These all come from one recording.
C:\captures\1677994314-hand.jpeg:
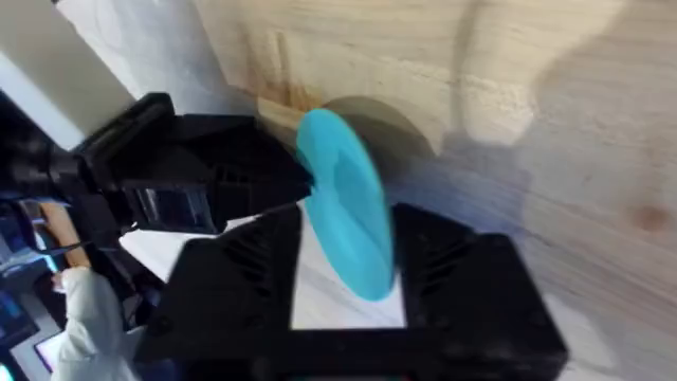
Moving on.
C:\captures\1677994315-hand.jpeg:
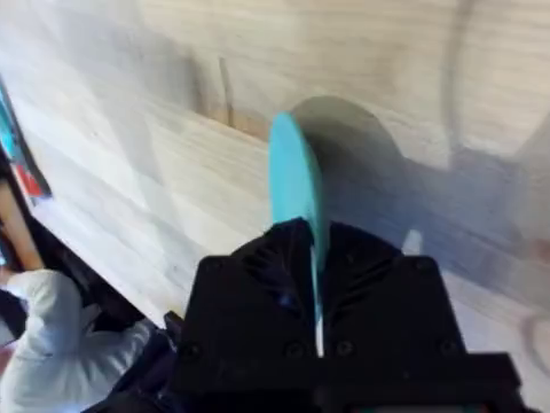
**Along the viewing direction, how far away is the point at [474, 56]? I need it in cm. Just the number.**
15.6

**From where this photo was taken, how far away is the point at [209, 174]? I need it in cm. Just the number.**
33.2

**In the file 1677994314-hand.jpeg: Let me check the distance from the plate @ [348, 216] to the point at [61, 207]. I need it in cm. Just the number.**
126.9

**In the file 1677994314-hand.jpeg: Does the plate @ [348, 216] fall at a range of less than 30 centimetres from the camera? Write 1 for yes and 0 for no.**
1

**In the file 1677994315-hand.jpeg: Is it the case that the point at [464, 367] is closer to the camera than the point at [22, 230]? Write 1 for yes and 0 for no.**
1

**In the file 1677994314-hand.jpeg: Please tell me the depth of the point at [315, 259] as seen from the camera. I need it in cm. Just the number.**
31.0

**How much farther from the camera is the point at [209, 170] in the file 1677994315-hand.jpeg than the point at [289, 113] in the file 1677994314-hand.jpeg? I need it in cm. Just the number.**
7.3

